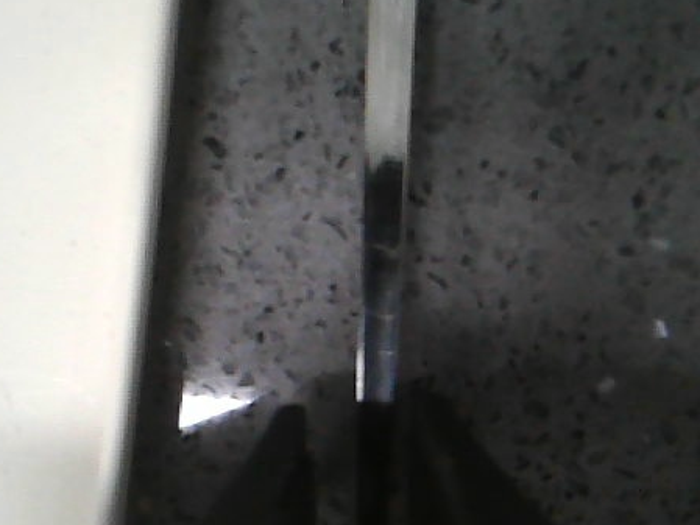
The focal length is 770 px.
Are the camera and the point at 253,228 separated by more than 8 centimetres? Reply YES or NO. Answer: YES
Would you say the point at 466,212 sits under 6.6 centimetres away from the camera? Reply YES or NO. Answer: NO
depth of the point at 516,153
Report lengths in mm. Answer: Roughly 127 millimetres.
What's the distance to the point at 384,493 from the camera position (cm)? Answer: Depth: 12.8 centimetres.
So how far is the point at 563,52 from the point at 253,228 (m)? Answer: Just about 0.059 metres.
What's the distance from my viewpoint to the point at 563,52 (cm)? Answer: Its depth is about 12.6 centimetres.
